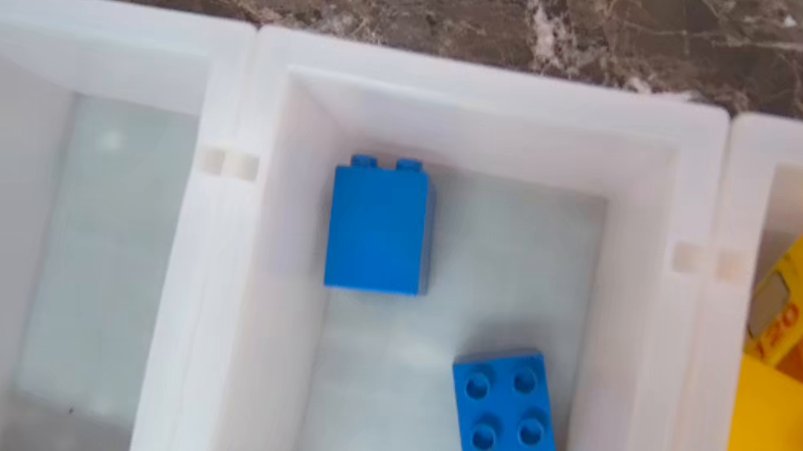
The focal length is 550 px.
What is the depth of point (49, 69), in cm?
19.6
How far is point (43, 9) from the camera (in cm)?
15.1
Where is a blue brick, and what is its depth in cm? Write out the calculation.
Pixel: (501, 383)
Edges: (460, 437), (551, 426)
Size in the image = sqrt((551 - 460)^2 + (437 - 426)^2) = 92 px
Actual size: about 3.0 cm
Depth = focal length * actual size / size in the image = 550 * 3.0 / 92 = 17.9 cm
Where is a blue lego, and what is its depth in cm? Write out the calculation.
Pixel: (380, 218)
Edges: (329, 219), (431, 229)
Size in the image = sqrt((431 - 329)^2 + (229 - 219)^2) = 102 px
Actual size: about 3.4 cm
Depth = focal length * actual size / size in the image = 550 * 3.4 / 102 = 18.3 cm
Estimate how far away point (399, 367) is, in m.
0.213
